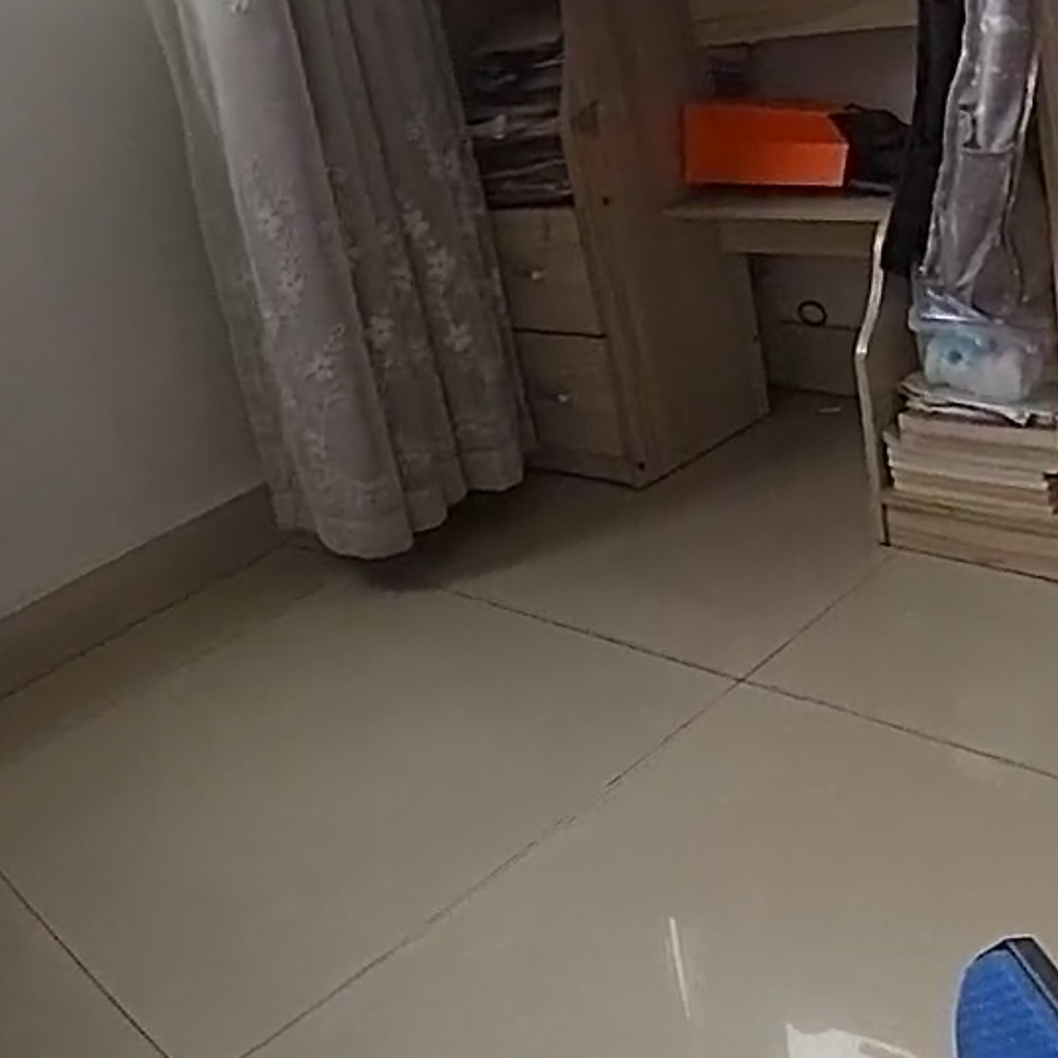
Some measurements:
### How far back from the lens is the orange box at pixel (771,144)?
around 1.341 m

